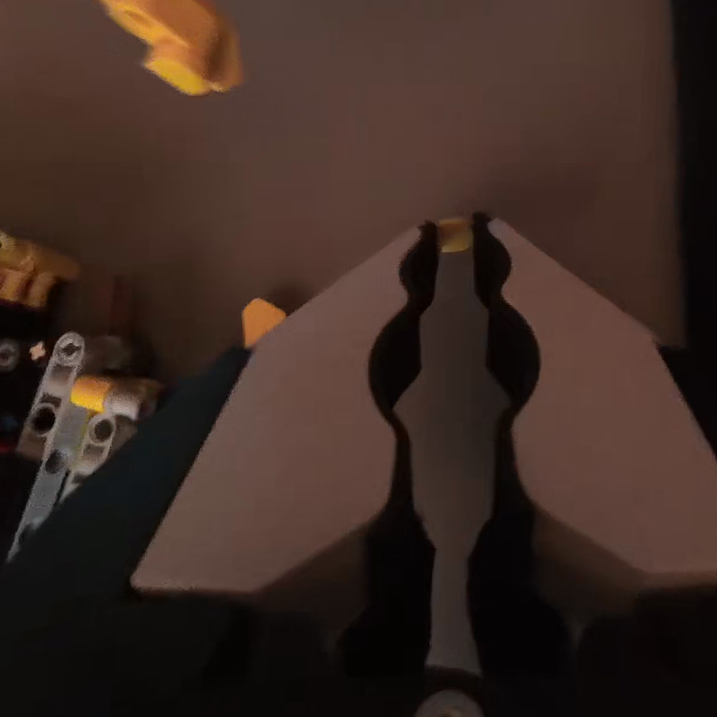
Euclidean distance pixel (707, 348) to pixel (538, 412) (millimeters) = 73
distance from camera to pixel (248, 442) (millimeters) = 85
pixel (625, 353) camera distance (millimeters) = 90
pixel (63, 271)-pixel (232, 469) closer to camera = pixel (232, 469)
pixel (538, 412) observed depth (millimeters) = 83
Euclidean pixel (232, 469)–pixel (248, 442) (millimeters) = 4
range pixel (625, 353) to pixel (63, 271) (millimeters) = 154
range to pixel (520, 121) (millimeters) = 157
